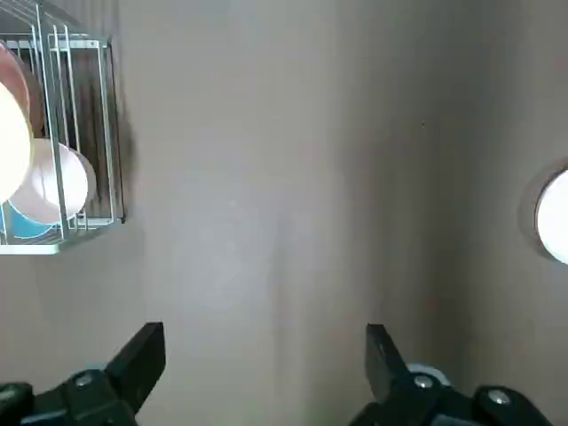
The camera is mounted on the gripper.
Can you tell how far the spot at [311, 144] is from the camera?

approx. 58.1 centimeters

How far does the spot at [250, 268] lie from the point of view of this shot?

approx. 61.9 centimeters

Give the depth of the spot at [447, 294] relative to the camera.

approx. 62.0 centimeters

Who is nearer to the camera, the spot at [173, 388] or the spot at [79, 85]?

the spot at [79, 85]

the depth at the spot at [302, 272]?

approx. 61.9 centimeters

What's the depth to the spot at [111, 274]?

approx. 62.7 centimeters

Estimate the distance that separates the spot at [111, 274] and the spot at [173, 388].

approx. 25.0 centimeters

